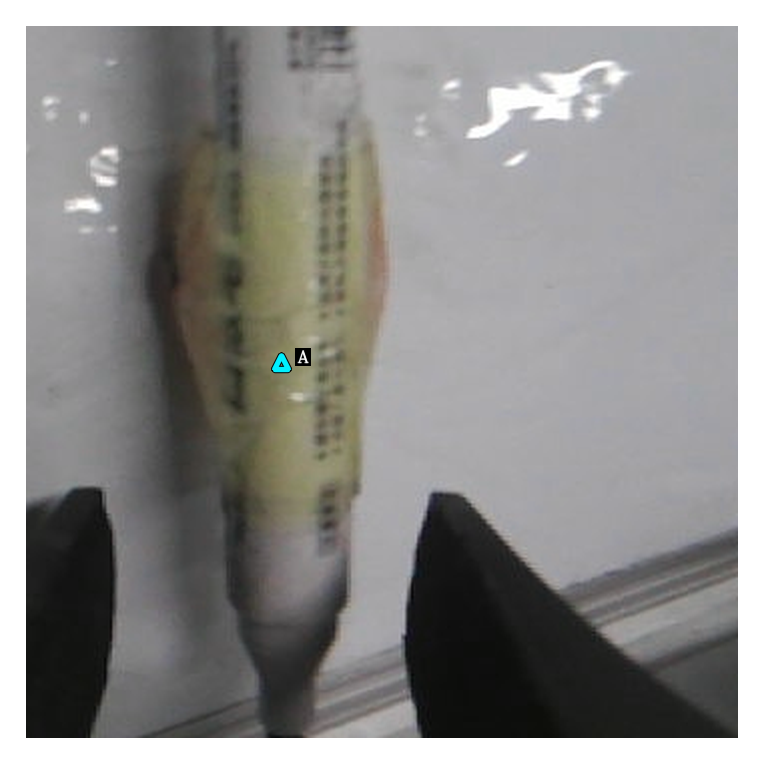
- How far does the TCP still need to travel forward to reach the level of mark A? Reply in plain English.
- About 1.5 cm.
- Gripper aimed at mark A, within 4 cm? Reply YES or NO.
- YES
